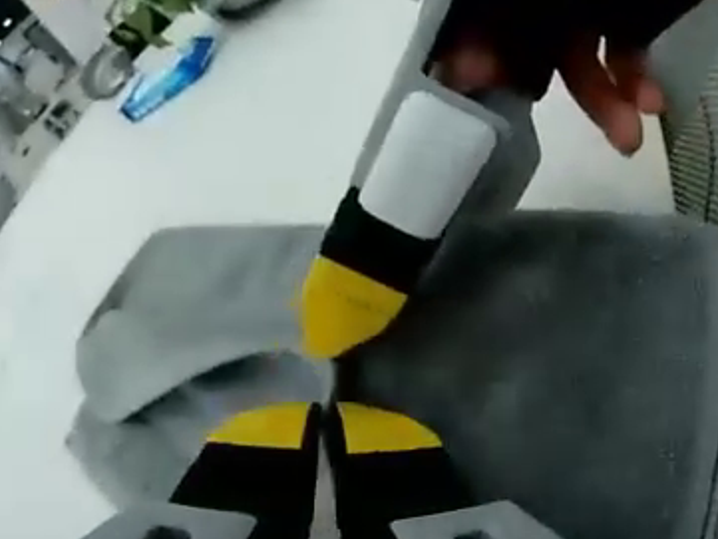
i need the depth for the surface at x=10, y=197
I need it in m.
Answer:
1.282
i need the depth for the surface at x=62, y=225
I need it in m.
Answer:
0.478
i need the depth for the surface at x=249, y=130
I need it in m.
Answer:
0.345
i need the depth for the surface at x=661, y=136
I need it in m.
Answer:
0.163
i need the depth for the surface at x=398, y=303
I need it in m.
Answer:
0.110
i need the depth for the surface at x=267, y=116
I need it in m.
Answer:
0.345
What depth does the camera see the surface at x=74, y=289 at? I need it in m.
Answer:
0.348
